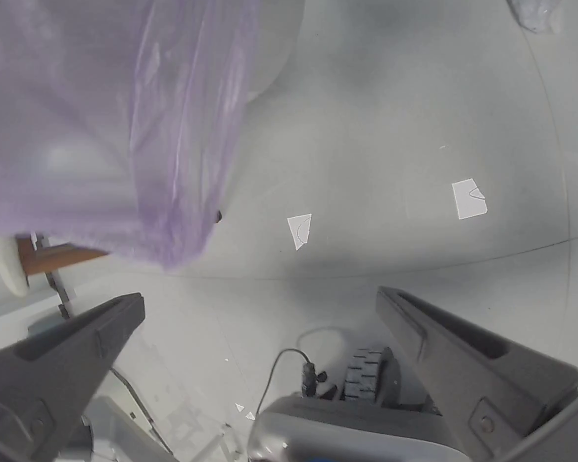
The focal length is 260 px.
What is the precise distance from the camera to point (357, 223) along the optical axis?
425mm

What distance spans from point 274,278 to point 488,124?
0.48m

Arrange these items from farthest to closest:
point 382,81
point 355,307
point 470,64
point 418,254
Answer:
point 355,307
point 418,254
point 382,81
point 470,64

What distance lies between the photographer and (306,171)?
17.25 inches

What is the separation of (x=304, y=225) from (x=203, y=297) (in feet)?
1.42

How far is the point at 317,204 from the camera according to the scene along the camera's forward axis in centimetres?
45.0

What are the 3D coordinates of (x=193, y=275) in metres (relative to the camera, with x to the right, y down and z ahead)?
(-0.282, 0.141, 0.744)

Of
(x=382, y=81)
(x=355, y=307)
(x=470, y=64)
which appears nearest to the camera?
(x=470, y=64)

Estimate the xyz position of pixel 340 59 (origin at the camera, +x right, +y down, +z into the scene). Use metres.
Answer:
(0.085, -0.256, 0.331)

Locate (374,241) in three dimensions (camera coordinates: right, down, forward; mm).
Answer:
(140, 20, 421)

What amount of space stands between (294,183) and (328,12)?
29.8 cm

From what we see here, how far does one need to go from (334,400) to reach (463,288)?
0.27 meters

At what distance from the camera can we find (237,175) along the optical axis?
0.52m

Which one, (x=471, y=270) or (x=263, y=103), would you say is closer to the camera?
(x=471, y=270)

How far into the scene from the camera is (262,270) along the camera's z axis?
58.2cm

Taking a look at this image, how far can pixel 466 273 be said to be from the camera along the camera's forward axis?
14.22 inches

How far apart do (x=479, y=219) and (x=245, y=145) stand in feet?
1.40

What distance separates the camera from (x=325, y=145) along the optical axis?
40.1 cm

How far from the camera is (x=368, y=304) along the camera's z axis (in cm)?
46.9

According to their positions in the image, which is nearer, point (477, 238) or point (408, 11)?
point (408, 11)

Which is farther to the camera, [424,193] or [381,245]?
[381,245]

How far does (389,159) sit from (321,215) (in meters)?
0.15

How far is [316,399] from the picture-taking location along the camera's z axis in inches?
16.19
